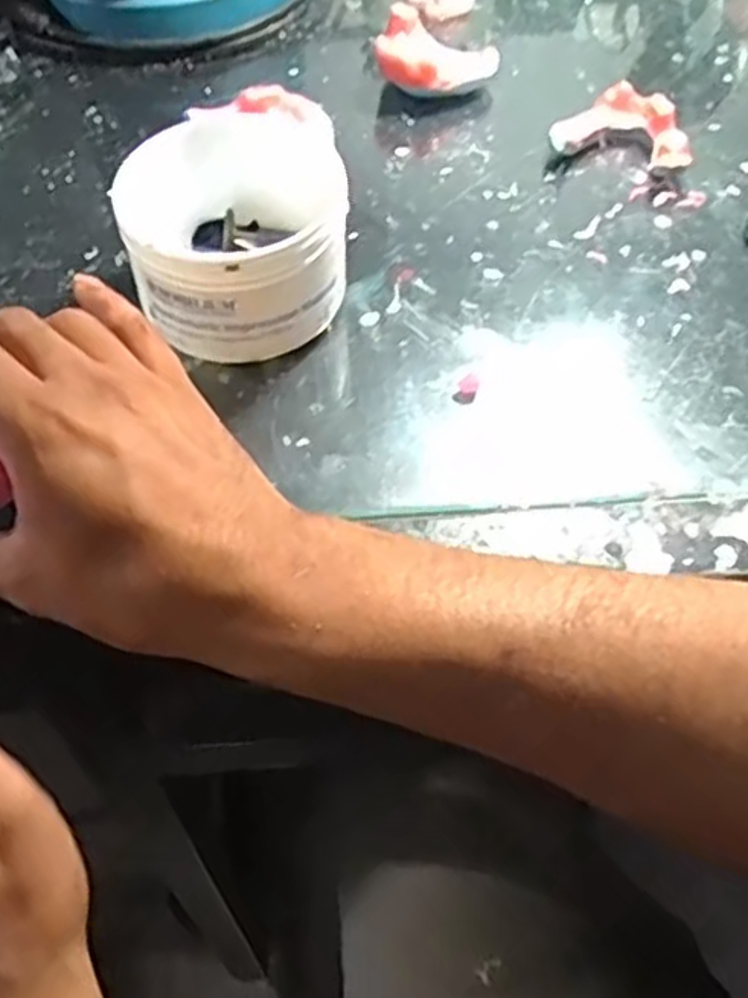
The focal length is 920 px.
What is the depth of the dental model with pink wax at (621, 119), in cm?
46.0
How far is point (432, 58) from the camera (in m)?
0.488
